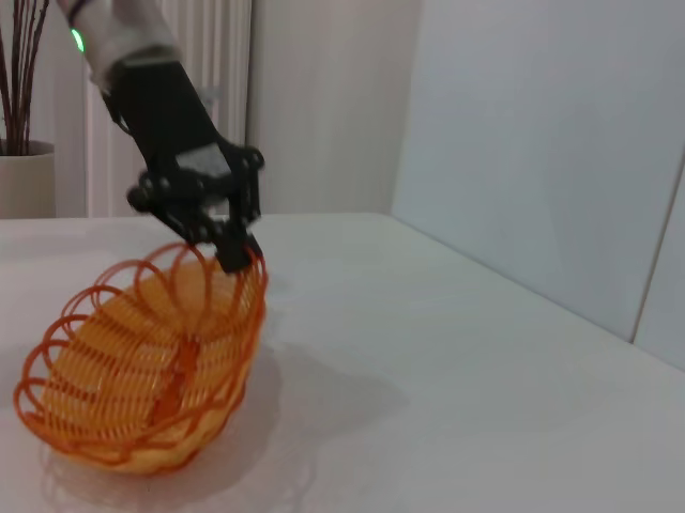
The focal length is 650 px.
Operator: Not the pixel distance, the real one: how far is pixel (452, 298) from pixel (15, 214), in centimeters? A rough figure will do.
Robot: 171 centimeters
Operator: Which is the closer of the two, pixel (15, 214) or pixel (553, 371)?
Robot: pixel (553, 371)
Operator: What's the front-to-back distance from pixel (395, 424) to pixel (386, 19), relative to the camera, in centimeters? A rough figure will do.
Robot: 82 centimeters
Operator: Could you work out the distance between pixel (87, 103) and pixel (553, 371), in centimeters? A rough figure will do.
Robot: 154 centimeters
Operator: depth of pixel (526, 236)
[centimeters] A rough figure will do.
Robot: 63 centimeters
Operator: How long would a straight line from pixel (526, 236) to pixel (395, 424) be, in centimeters? A rough figure will do.
Robot: 32 centimeters
